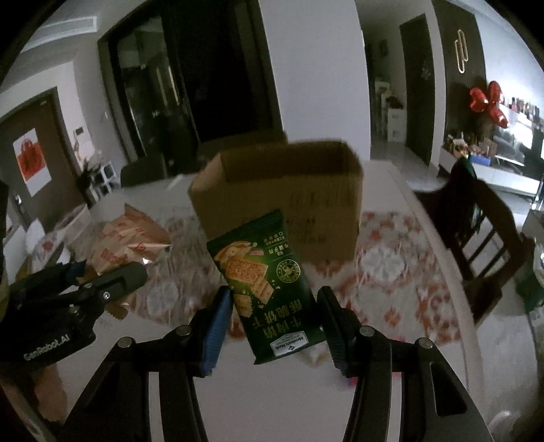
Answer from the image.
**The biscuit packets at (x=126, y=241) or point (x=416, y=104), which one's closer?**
the biscuit packets at (x=126, y=241)

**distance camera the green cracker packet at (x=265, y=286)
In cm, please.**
11 cm

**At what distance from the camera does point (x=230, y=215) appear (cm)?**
28 cm

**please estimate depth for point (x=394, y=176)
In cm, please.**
51 cm

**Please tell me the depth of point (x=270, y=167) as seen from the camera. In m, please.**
0.38 m

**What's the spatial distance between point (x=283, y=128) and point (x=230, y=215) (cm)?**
122 cm

